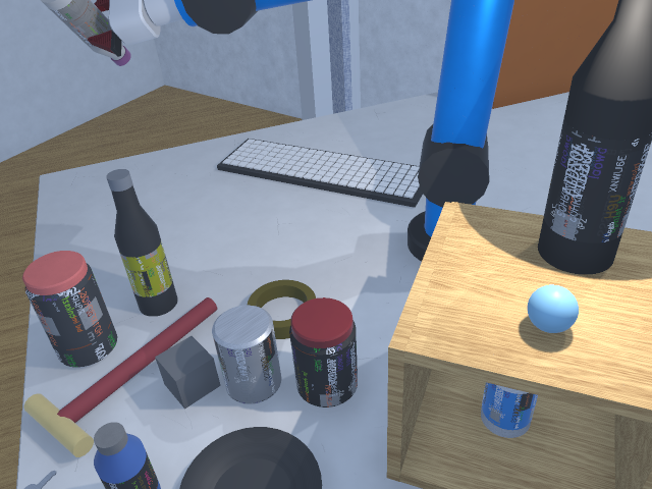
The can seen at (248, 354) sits 27 inches from the camera.
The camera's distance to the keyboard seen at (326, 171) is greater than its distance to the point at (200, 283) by 9 inches.
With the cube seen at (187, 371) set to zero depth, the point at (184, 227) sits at 14 inches.
